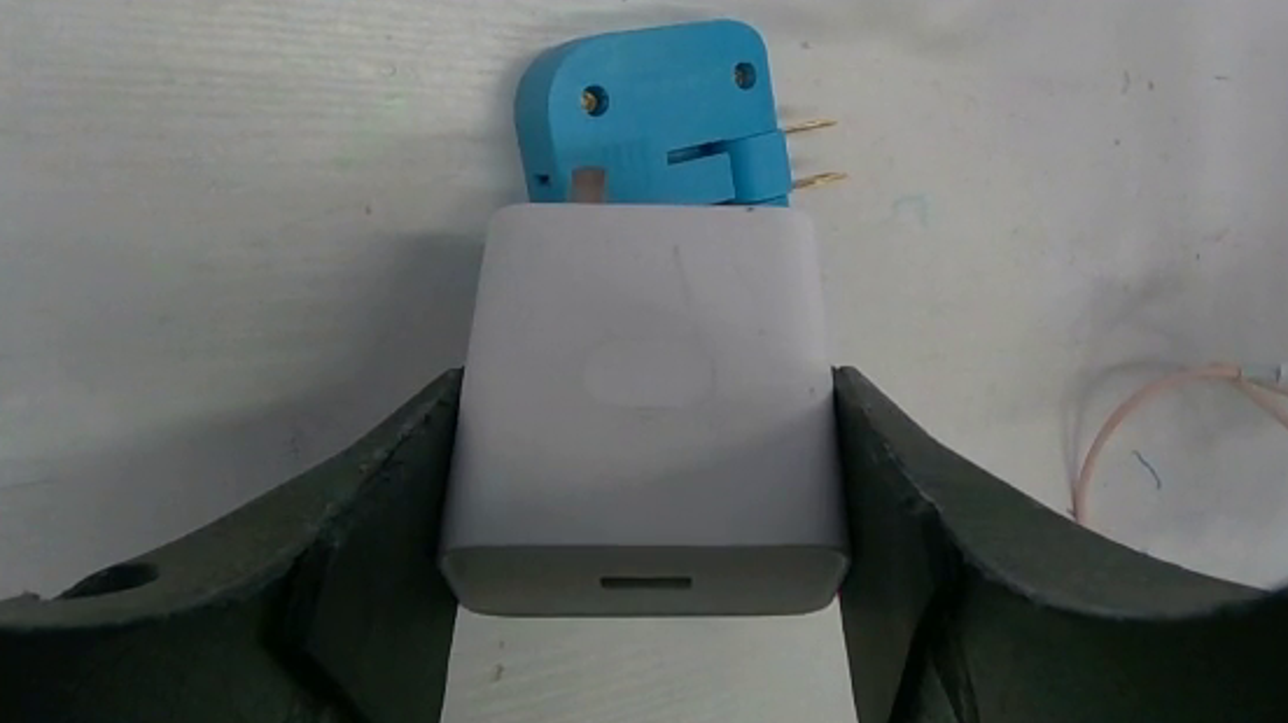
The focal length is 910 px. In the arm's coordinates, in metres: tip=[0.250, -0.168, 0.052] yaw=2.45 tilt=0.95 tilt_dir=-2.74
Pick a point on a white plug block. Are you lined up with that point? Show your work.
White plug block: pixel (642, 469)
Spot straight below the gripper: (657, 383)
Gap right in the image ≈ -0.018 m
Gap up in the image ≈ -0.005 m
Image right, in the arm's axes = (cos(yaw), sin(yaw)) = (cos(2.45), sin(2.45)) = (-0.770, 0.638)
Image up, in the arm's axes = (-sin(yaw), cos(yaw)) = (-0.638, -0.770)
Move = gap right × image right + gap up × image up = -0.018 × (-0.770, 0.638) + (-0.005) × (-0.638, -0.770) = (0.017, -0.008) m
Goal = tip + move = (0.250, -0.168) + (0.017, -0.008) = (0.267, -0.176) m
Length of the move = √(0.017² + (-0.008)²) = 0.019 m
Lined up (within 0.02 m)? 0.019 < 0.02, so yes
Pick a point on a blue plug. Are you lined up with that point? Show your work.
Blue plug: pixel (659, 108)
Spot straight below the gripper: (657, 383)
Gap right in the image ≈ 0.017 m
Gap up in the image ≈ 0.049 m
Image right, in the arm's axes = (cos(yaw), sin(yaw)) = (cos(2.45), sin(2.45)) = (-0.770, 0.638)
Image up, in the arm's axes = (-sin(yaw), cos(yaw)) = (-0.638, -0.770)
Move = gap right × image right + gap up × image up = 0.017 × (-0.770, 0.638) + 0.049 × (-0.638, -0.770) = (-0.044, -0.027) m
Goal = tip + move = (0.250, -0.168) + (-0.044, -0.027) = (0.206, -0.195) m
Length of the move = √((-0.044)² + (-0.027)²) = 0.052 m
Lined up (within 0.02 m)? 0.052 ≥ 0.02, so no
